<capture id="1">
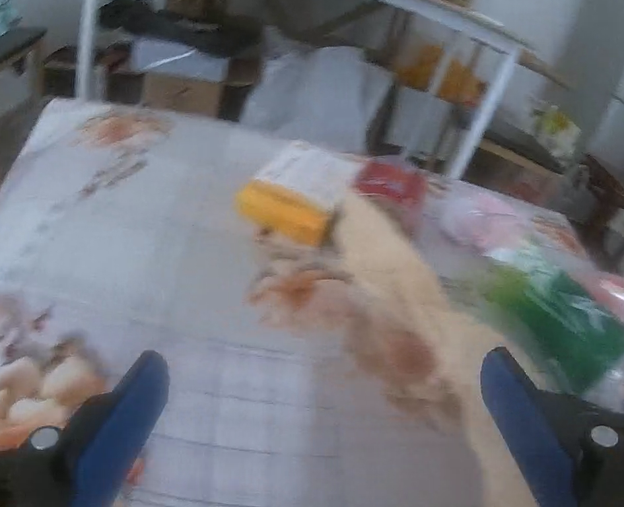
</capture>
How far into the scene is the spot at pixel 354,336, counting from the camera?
0.260 m.
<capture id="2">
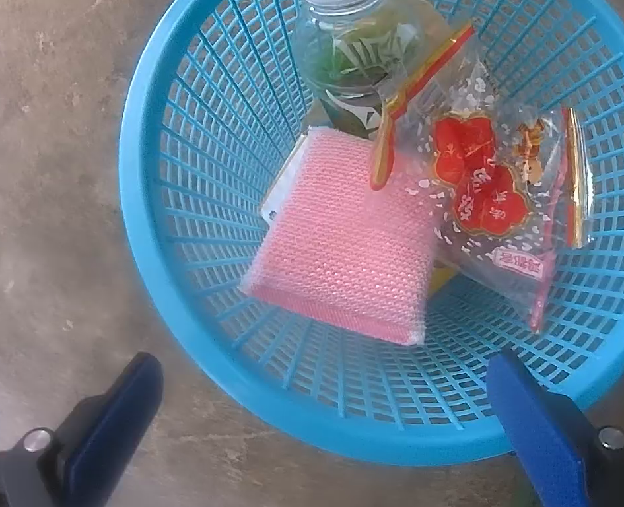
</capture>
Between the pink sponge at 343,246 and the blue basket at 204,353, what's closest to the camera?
The blue basket.
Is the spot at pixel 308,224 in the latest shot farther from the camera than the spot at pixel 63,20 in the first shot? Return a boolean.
False
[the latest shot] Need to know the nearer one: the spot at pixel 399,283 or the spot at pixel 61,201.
The spot at pixel 399,283.
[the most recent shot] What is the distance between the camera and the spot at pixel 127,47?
0.364 m.
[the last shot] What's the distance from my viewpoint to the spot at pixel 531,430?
0.078 m.
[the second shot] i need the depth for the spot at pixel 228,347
0.140 m.
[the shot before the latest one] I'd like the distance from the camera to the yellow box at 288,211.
0.305 m.
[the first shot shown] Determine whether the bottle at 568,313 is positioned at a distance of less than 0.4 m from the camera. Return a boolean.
True
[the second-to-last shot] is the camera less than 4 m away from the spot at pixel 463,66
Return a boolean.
True
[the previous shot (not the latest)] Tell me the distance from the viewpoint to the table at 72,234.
0.248 m.
